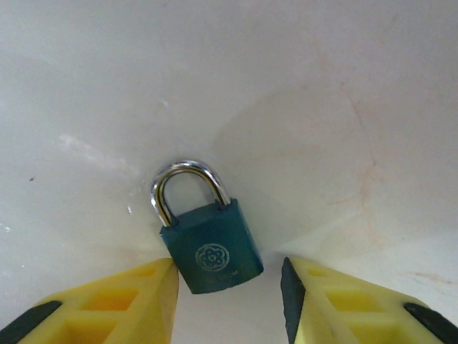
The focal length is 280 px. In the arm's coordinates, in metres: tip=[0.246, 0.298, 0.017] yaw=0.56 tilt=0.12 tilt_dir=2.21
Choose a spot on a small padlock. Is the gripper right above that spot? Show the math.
Small padlock: pixel (211, 251)
Going straight down, the gripper lands at: (231, 272)
Offset right in the picture ≈ -0.006 m
Offset up in the picture ≈ 0.011 m
Picture right, in the arm's axes = (cos(yaw), sin(yaw)) = (cos(0.56), sin(0.56)) = (0.847, 0.531)
Picture up, in the arm's axes = (-sin(yaw), cos(yaw)) = (-0.531, 0.847)
Move = offset right × picture right + offset up × picture up = -0.006 × (0.847, 0.531) + 0.011 × (-0.531, 0.847) = (-0.011, 0.006) m
Goal = tip + move = (0.246, 0.298) + (-0.011, 0.006) = (0.235, 0.304) m
Distance to move = √((-0.011)² + 0.006²) = 0.013 m
Lined up (within 0.02 m)? 0.013 < 0.02, so yes
